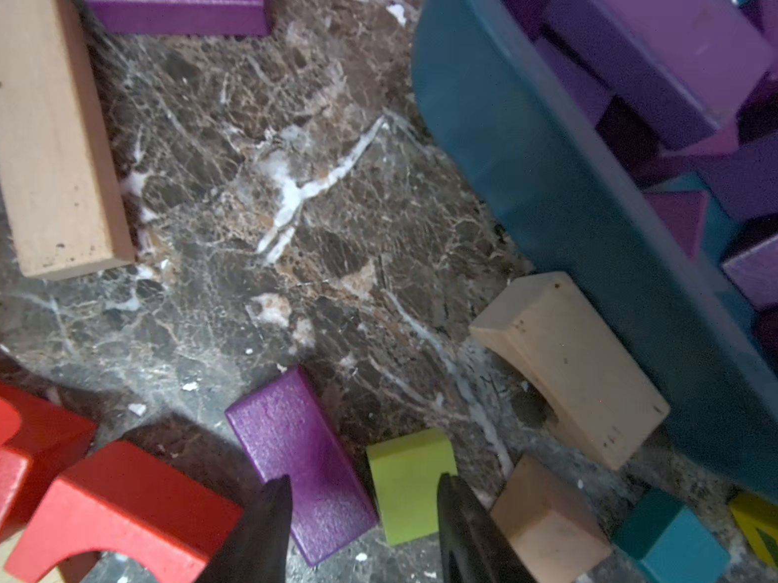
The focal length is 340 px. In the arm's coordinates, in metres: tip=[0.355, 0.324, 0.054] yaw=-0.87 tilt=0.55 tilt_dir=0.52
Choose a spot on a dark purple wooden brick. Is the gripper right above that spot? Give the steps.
Dark purple wooden brick: at (680, 56)
Going straight down, the gripper lands at: (353, 465)
Error right in the image ≈ 0.087 m
Error up in the image ≈ 0.117 m
Image right, in the arm's axes = (cos(yaw), sin(yaw)) = (cos(-0.87), sin(-0.87)) = (0.645, -0.764)
Image up, in the arm's axes = (-sin(yaw), cos(yaw)) = (0.764, 0.645)
Move = error right * image right + error up * image up = 0.087 * (0.645, -0.764) + 0.117 * (0.764, 0.645) = (0.146, 0.009) m
New position = tip + move = (0.355, 0.324) + (0.146, 0.009) = (0.501, 0.333) m
Distance to move = sqrt(0.146^2 + 0.009^2) = 0.146 m
Lined up (within 0.02 m)? 0.146 >= 0.02, so no
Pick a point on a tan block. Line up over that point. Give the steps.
Tan block: at (541, 513)
Going straight down, the gripper lands at: (353, 465)
Error right in the image ≈ 0.064 m
Error up in the image ≈ -0.014 m
Image right, in the arm's axes = (cos(yaw), sin(yaw)) = (cos(-0.87), sin(-0.87)) = (0.645, -0.764)
Image up, in the arm's axes = (-sin(yaw), cos(yaw)) = (0.764, 0.645)
Move = error right * image right + error up * image up = 0.064 * (0.645, -0.764) + (-0.014) * (0.764, 0.645) = (0.031, -0.058) m
New position = tip + move = (0.355, 0.324) + (0.031, -0.058) = (0.386, 0.266) m
Distance to move = sqrt(0.031^2 + (-0.058)^2) = 0.066 m
Already lined up (within 0.02 m)? 0.066 >= 0.02, so no
